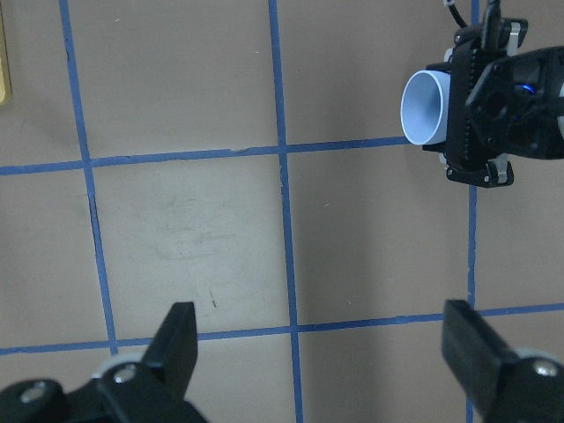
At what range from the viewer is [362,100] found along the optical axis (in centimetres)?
49.5

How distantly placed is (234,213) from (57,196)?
0.707ft

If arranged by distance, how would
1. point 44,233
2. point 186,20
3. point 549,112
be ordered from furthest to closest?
point 44,233 > point 186,20 > point 549,112

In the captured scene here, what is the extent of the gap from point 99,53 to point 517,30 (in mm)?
428

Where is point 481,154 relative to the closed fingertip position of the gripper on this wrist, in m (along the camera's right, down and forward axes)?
(0.139, -0.082, 0.163)

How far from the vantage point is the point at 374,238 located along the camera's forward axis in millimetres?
526

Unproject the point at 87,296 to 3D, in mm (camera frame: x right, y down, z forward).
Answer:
(-257, 110, 525)

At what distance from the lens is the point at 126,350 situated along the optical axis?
1.770 feet

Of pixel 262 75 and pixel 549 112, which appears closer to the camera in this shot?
pixel 549 112

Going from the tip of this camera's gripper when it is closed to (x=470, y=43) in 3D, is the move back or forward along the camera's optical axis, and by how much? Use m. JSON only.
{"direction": "forward", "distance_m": 0.170}

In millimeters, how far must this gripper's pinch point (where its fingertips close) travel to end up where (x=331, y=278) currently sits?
380

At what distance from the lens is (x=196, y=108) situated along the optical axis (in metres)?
0.489

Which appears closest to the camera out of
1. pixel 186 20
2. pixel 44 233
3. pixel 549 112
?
pixel 549 112

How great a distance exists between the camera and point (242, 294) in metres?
0.532

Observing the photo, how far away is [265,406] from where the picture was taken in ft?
1.843

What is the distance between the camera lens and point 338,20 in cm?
47.8

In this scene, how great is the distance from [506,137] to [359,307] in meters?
0.317

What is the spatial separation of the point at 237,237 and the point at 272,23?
0.258 metres

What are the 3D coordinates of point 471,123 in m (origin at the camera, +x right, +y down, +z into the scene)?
(0.128, -0.060, 0.288)

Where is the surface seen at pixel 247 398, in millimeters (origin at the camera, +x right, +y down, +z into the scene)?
(-57, 256, 559)

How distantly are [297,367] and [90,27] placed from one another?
49.0 centimetres

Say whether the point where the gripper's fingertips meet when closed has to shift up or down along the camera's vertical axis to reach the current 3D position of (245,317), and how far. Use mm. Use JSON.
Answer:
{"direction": "down", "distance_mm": 102}

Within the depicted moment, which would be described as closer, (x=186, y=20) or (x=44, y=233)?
(x=186, y=20)

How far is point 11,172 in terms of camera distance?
0.494m

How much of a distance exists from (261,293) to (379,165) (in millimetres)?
221

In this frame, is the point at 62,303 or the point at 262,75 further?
the point at 62,303

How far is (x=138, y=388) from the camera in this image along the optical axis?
0.094 meters
